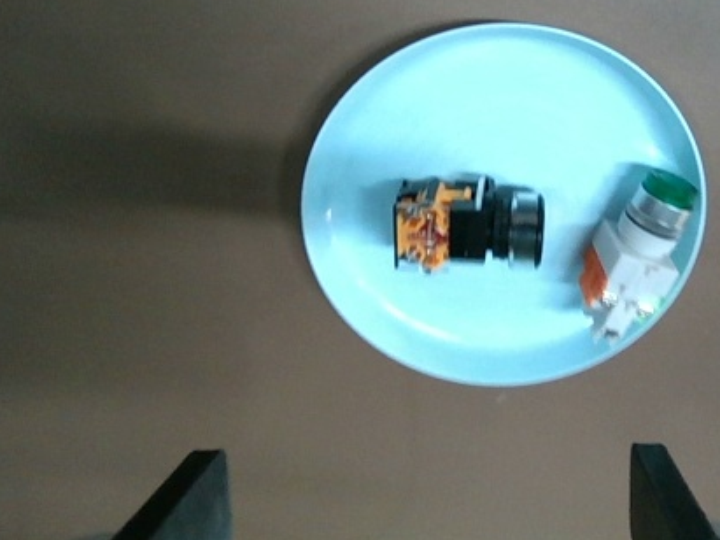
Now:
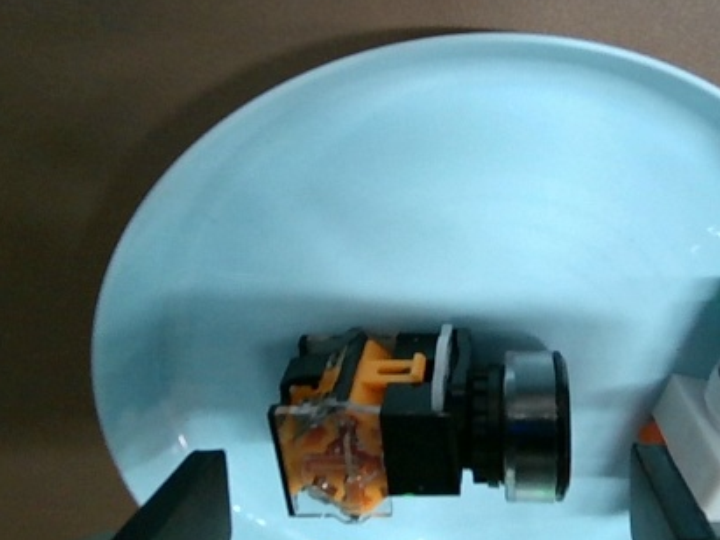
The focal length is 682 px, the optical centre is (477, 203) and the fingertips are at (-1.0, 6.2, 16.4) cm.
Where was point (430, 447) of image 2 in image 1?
[475, 228]
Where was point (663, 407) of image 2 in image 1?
[596, 236]
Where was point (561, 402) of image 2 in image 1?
[540, 217]
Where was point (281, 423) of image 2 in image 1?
[398, 213]
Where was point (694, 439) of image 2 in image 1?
[609, 244]
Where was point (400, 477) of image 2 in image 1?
[457, 245]
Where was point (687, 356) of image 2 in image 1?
[610, 208]
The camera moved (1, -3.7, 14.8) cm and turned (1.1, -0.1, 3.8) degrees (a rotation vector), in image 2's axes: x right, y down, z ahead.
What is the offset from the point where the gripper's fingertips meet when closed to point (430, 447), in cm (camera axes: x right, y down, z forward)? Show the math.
Same point in image 1: (475, 228)
Lens distortion: small
Corrected for the turn = (475, 228) rotated by (-1.1, 0.1, -3.8) degrees = (478, 241)
Parallax in y = 241 - 447 = -206 px
Pixels from centre = 241 - 203 = 38 px
Depth = (focal length * move down - pixels from centre * move ahead) / parallax = (682 * (-3.7) - 38 * 14.8) / (-206) = (-2523.4 - 562.4) / (-206) = -3085.8 / (-206) = 15.0 cm
Right of the camera = (x - centre x) * depth / focal length = (430 - 477) * 15.0 / 682 = -1.0 cm
Down from the camera = (y - centre y) * depth / focal length = (447 - 203) * 15.0 / 682 = 5.4 cm
From the fingertips = (right, down, depth) - fingertips = (-1.0, 5.4, 15.0) - (-1.0, 6.2, 16.4) = (0.0, -0.8, -1.4) cm
Between the fingers? yes
